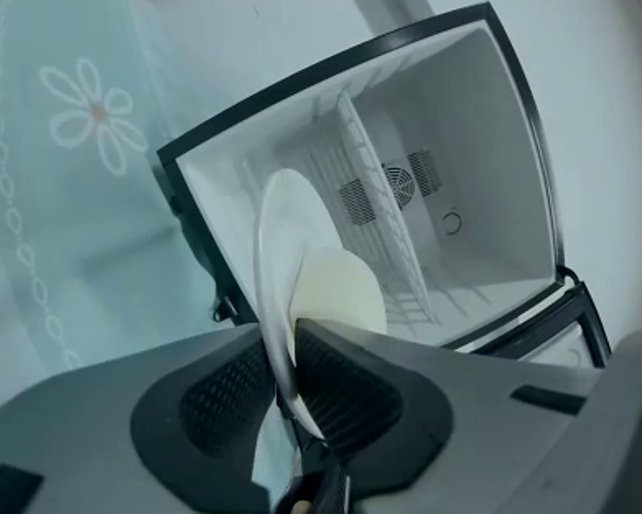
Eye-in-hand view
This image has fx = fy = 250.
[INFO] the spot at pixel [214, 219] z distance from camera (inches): 11
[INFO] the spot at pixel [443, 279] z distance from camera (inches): 17
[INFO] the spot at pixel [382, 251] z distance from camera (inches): 20
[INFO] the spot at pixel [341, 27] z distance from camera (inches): 23
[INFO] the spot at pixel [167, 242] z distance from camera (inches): 10
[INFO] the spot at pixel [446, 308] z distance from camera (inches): 15
